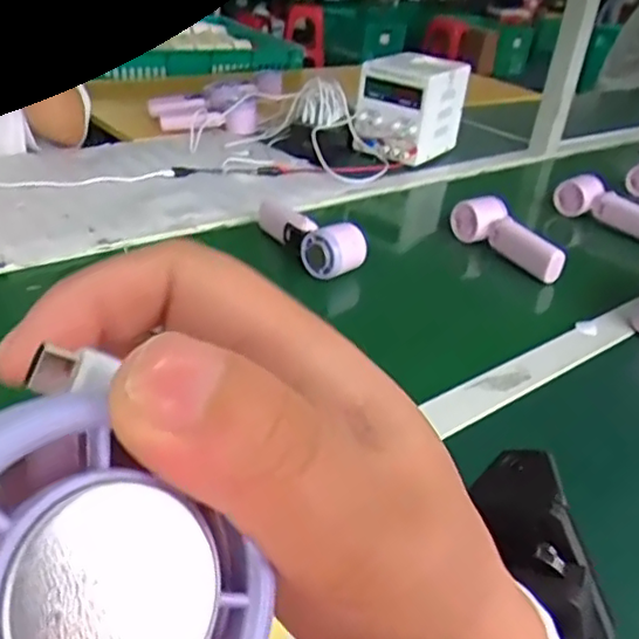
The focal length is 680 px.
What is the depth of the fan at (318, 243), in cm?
81.2
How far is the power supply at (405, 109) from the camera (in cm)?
121.3
